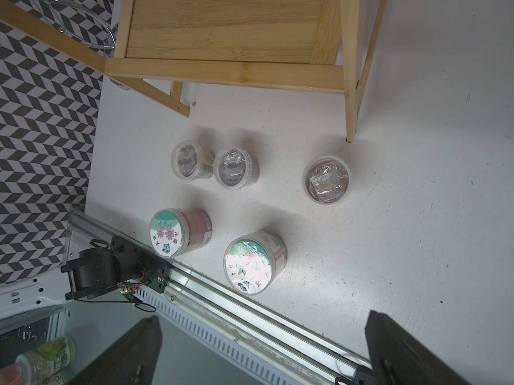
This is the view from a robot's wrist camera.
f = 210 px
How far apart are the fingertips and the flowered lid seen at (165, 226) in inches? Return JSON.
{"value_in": 12.5}
